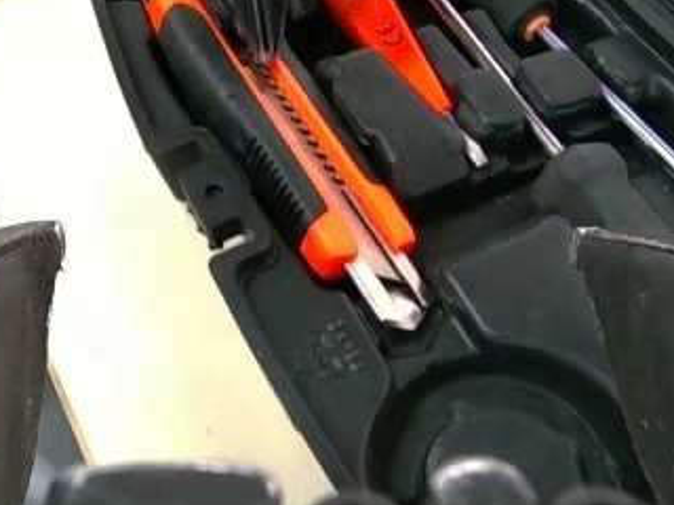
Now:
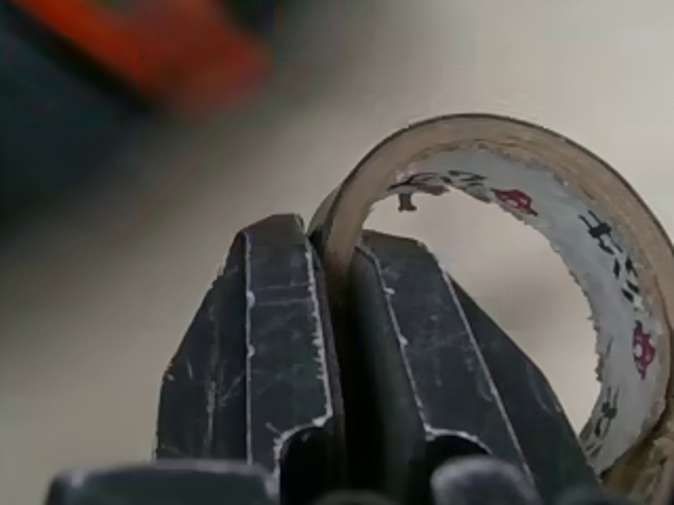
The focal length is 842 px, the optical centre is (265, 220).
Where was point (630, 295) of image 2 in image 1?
out of view
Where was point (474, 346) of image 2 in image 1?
on the gripper
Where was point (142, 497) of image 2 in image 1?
on the gripper
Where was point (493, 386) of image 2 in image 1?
on the gripper
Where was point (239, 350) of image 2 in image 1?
on the gripper
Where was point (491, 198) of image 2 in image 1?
out of view
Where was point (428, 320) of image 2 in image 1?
on the gripper
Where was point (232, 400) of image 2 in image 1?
on the gripper
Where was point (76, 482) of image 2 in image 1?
on the gripper
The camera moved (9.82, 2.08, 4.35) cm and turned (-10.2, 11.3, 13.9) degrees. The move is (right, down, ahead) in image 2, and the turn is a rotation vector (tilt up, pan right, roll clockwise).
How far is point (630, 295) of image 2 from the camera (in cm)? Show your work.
In image 1: out of view, so can't triangulate
Depth ~ 11.1 cm
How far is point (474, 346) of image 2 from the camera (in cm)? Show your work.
In image 1: it moves with the camera, so can't triangulate
Depth ~ 7.2 cm
